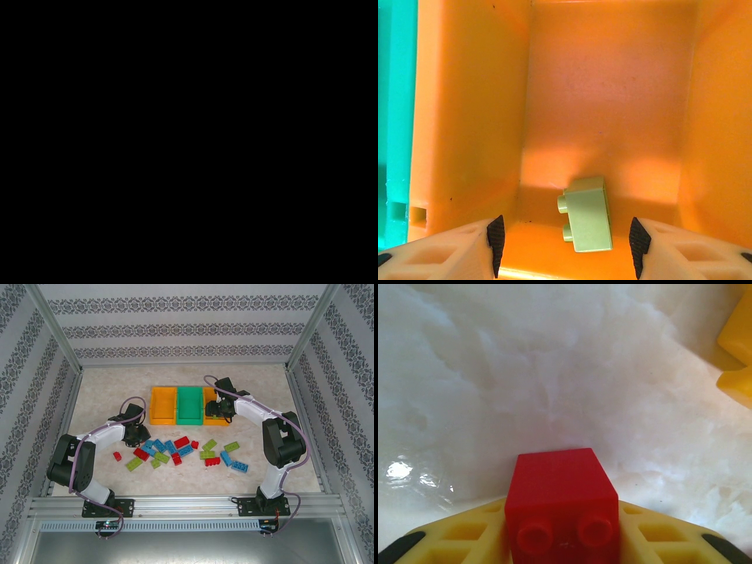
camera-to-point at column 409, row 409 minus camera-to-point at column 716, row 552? 2.9 cm
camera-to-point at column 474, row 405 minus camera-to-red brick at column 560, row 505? 2.2 cm
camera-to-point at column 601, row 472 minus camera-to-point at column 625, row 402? -2.1 cm
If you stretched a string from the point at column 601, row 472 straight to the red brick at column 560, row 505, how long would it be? 2.3 cm
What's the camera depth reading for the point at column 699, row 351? 10.6 cm
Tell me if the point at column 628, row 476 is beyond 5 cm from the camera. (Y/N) Y
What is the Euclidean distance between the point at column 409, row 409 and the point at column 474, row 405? 2.3 cm
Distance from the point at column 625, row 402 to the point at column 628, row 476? 3.8 cm
